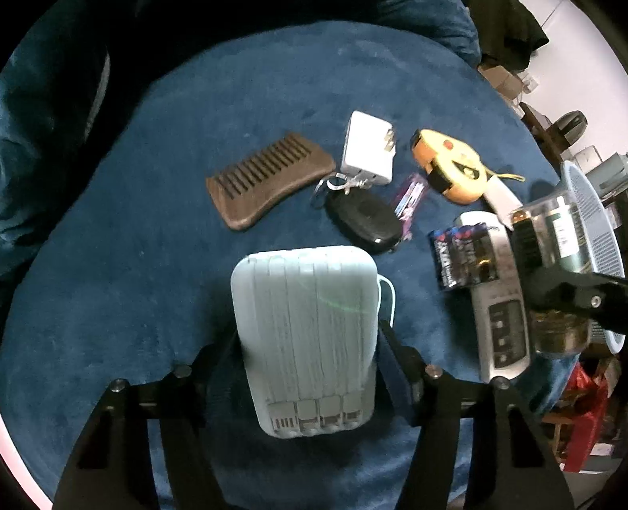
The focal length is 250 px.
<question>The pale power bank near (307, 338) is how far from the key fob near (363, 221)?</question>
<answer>approx 8.6 centimeters</answer>
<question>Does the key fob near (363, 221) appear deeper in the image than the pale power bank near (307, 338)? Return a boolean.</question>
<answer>True</answer>
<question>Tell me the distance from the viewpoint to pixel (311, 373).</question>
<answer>It's roughly 9.7 centimeters from the lens.</answer>
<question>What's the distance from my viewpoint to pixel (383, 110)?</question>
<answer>About 21.6 centimeters.</answer>
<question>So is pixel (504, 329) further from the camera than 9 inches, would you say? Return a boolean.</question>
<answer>False</answer>
